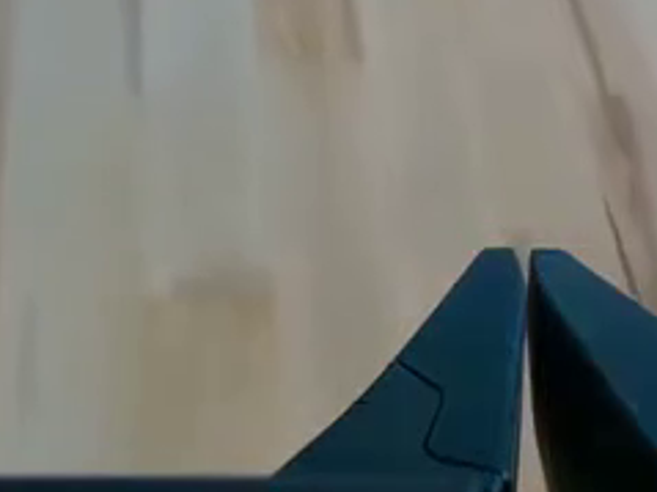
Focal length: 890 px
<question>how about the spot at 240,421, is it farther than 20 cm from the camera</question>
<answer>Yes.</answer>
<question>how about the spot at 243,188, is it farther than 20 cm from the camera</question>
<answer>Yes.</answer>
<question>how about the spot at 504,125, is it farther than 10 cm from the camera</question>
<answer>Yes.</answer>
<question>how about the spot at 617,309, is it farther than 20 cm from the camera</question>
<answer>No.</answer>
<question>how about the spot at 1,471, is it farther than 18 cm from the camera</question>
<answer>Yes.</answer>
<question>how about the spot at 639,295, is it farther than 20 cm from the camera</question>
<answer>Yes.</answer>
